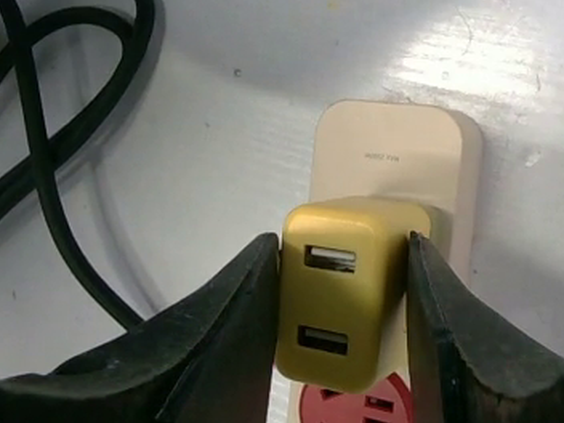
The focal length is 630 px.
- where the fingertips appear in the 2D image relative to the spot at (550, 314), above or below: above
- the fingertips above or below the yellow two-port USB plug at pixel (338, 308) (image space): above
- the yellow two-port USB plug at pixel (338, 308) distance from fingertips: 2.0 cm
